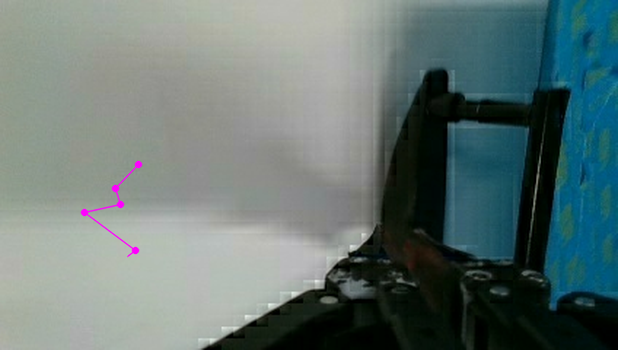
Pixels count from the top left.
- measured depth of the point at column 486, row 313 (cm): 11.1
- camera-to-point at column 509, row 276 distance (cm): 12.4
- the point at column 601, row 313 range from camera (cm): 10.4
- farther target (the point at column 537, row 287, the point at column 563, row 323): point at column 537, row 287
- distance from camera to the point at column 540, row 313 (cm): 9.7
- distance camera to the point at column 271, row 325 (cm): 9.6
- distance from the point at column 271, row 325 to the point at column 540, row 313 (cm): 5.7
